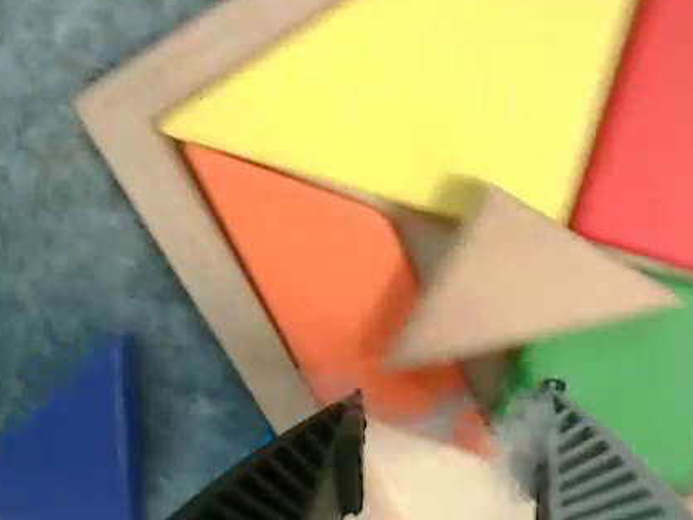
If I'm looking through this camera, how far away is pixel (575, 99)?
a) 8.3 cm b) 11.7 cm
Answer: b) 11.7 cm
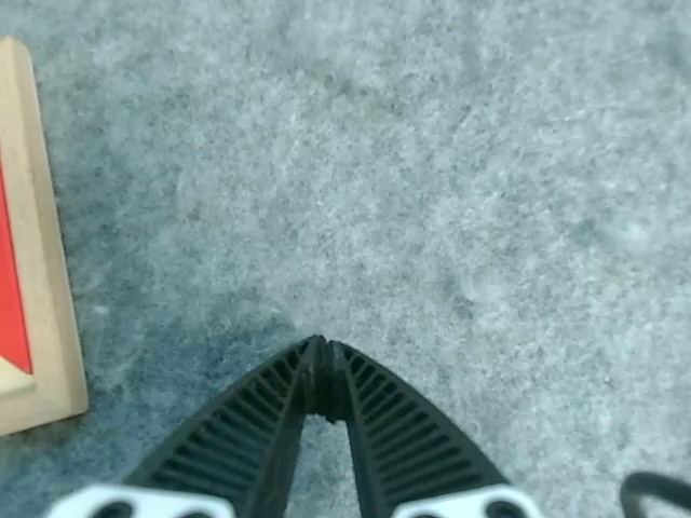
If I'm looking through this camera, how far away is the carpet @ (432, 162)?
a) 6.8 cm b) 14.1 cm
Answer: b) 14.1 cm
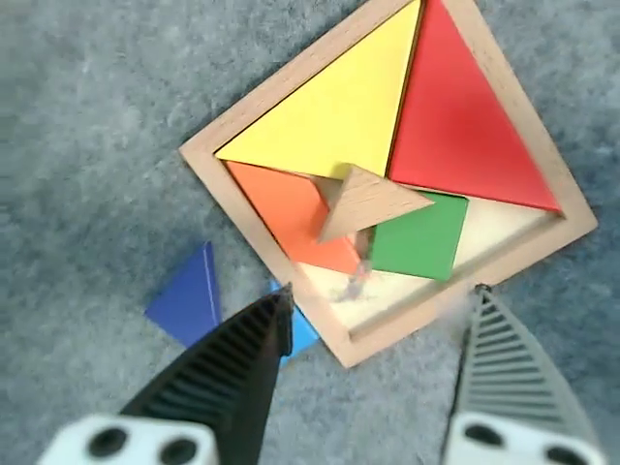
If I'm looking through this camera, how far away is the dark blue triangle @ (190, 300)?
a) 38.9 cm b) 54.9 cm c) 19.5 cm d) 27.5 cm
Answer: c) 19.5 cm
